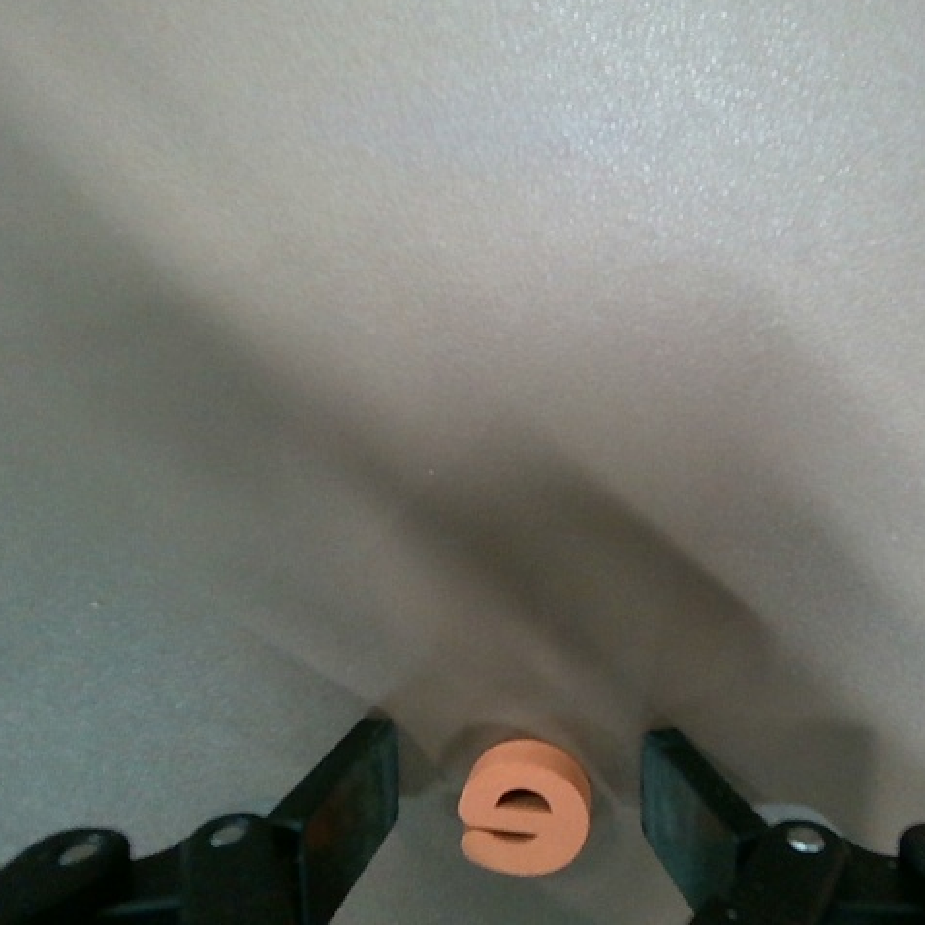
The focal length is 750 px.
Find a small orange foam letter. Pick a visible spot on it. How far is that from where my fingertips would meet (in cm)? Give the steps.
Where the fingertips would meet: at (521, 752), depth ≈ 16.4 cm
Small orange foam letter: at (526, 803), depth ≈ 14.4 cm
Forward = object depth - fingertip depth = 14.4 - 16.4 = -2.0 cm
Right of the fingertips ≈ 0.2 cm
Down from the fingertips ≈ 0.2 cm
Straight-line distance = sqrt(forward^2 + right^2 + down^2) = sqrt((-2.0)^2 + 0.2^2 + 0.2^2) = 2.0 cm
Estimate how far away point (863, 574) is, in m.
0.135
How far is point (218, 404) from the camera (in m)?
0.135
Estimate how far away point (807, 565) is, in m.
0.135
